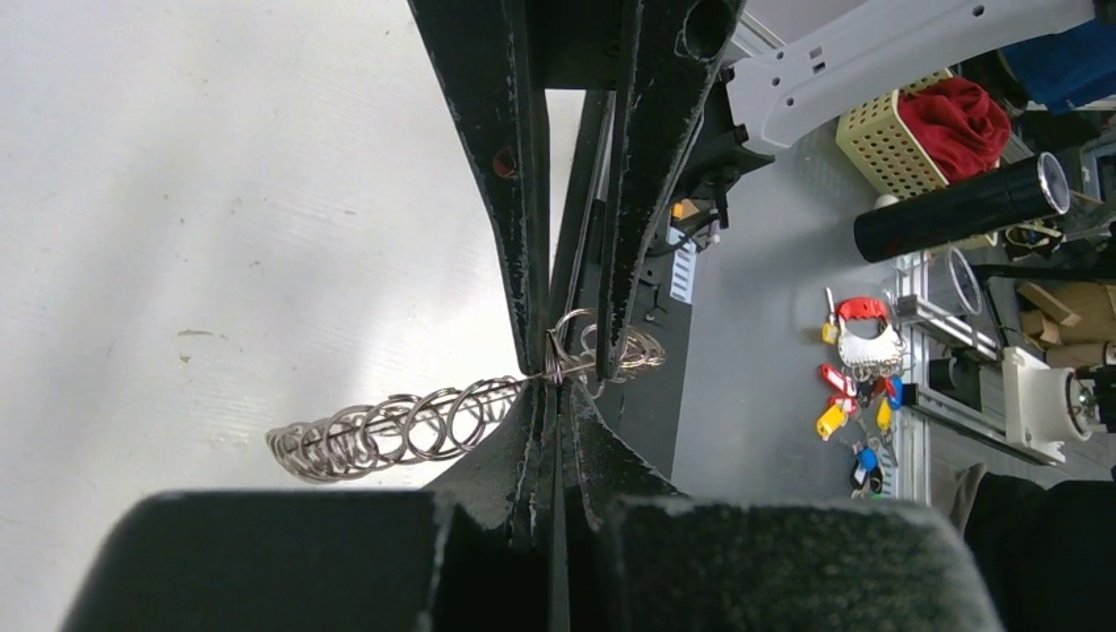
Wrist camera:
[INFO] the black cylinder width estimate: 0.065 m
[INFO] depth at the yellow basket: 0.729 m
